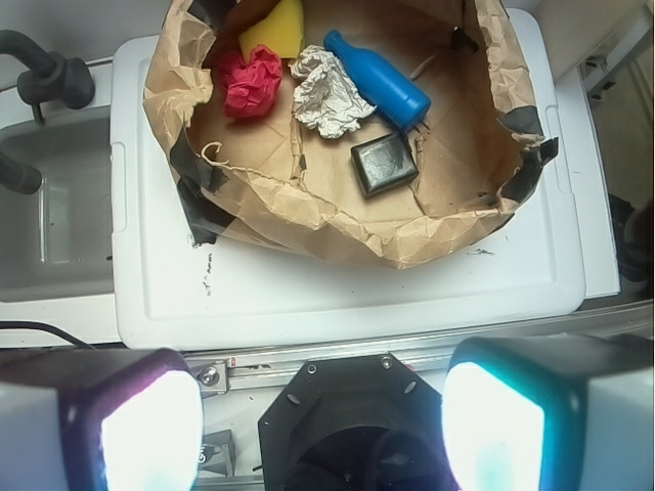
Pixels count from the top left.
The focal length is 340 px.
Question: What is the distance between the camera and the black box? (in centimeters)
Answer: 27.9 cm

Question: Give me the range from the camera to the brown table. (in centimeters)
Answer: not in the image

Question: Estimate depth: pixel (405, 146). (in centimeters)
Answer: 28.2 cm

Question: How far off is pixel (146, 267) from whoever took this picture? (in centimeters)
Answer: 29.3 cm

